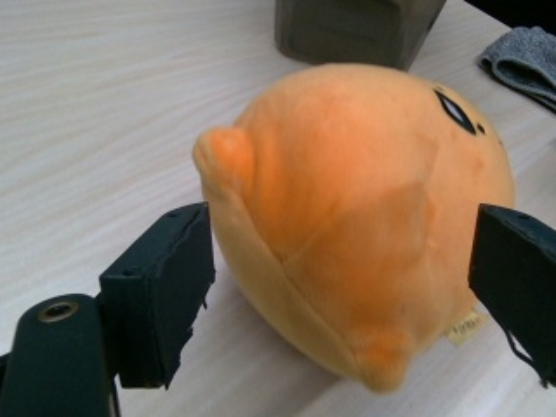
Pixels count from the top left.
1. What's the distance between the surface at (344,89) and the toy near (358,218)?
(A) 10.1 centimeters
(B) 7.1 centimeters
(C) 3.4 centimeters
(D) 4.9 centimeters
(D) 4.9 centimeters
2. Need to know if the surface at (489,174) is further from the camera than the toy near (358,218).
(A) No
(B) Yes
(B) Yes
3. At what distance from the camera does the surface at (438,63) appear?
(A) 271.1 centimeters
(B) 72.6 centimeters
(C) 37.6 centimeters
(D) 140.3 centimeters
(C) 37.6 centimeters
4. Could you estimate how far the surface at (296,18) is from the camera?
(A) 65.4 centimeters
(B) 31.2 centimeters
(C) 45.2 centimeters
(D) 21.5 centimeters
(B) 31.2 centimeters
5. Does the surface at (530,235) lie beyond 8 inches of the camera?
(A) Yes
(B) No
(B) No
